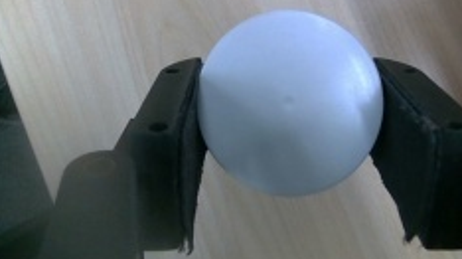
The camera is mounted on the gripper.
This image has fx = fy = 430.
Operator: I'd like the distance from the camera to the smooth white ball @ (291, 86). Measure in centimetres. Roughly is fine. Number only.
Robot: 9
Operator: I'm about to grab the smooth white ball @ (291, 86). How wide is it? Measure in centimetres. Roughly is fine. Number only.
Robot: 4
